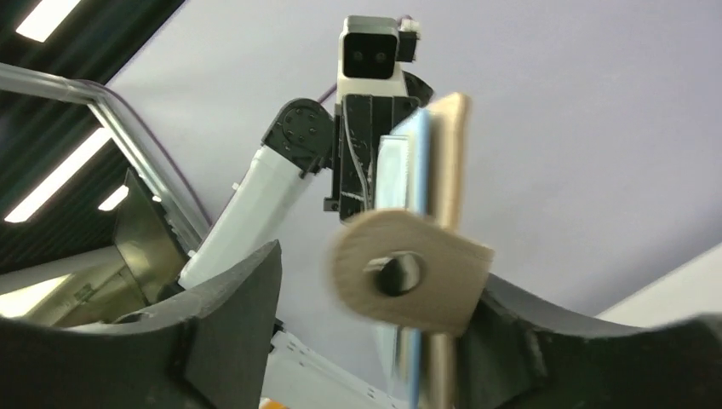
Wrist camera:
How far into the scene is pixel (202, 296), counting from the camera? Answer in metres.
Around 0.089 m.
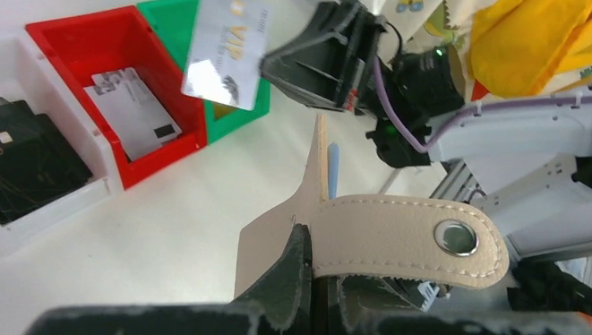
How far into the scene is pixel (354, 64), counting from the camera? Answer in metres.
Around 0.354 m.
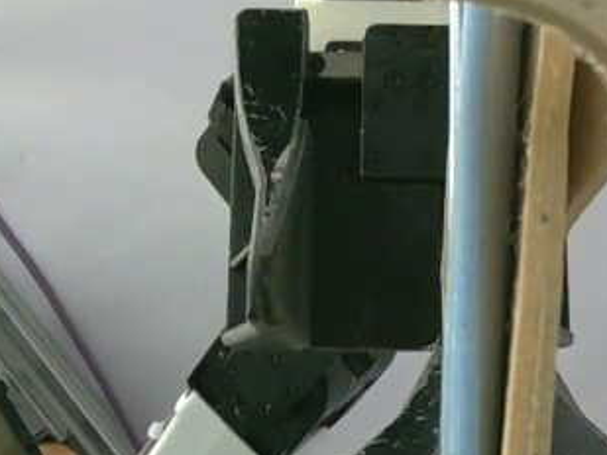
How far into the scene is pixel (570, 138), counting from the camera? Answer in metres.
Around 0.079 m.
